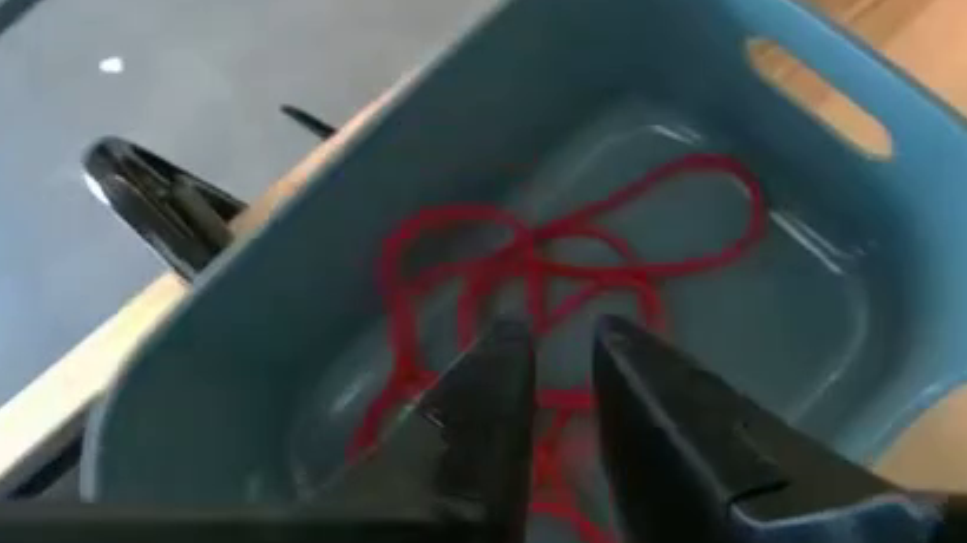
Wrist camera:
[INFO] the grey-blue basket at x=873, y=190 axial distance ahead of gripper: 45 mm.
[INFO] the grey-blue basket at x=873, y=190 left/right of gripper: Right.
